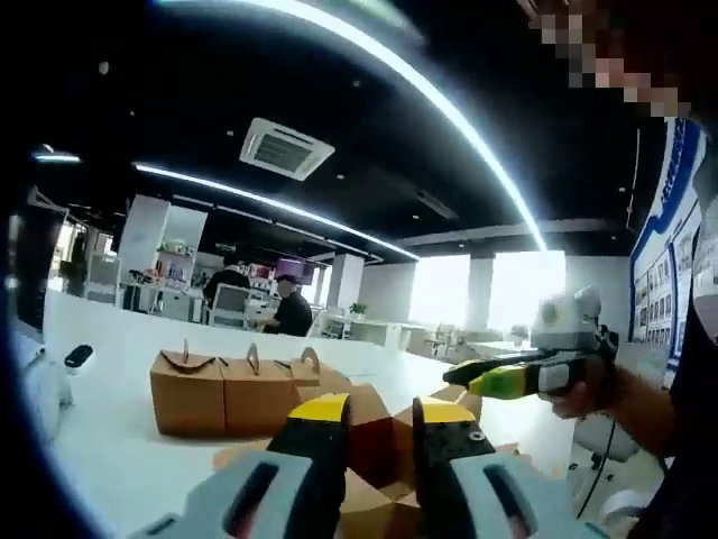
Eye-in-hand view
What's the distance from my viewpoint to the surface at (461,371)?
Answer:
Roughly 20.8 cm
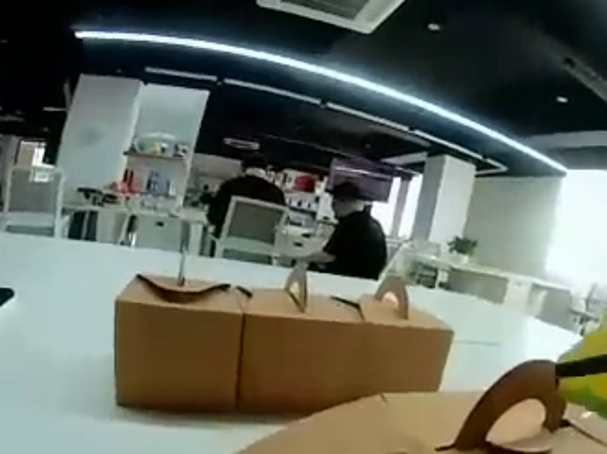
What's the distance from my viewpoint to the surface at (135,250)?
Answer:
Roughly 97.9 cm
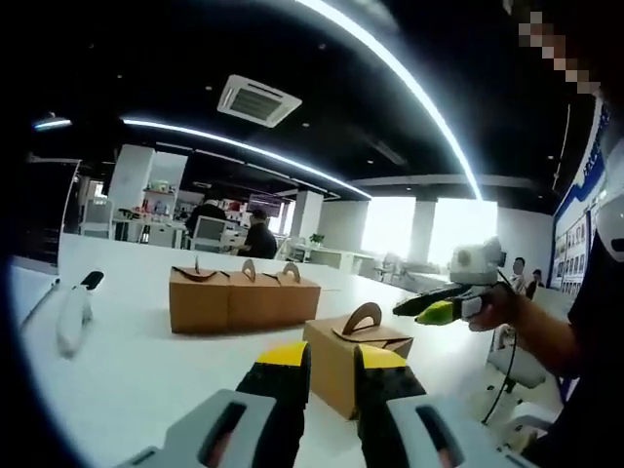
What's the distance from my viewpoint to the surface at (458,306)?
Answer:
Roughly 20.8 cm
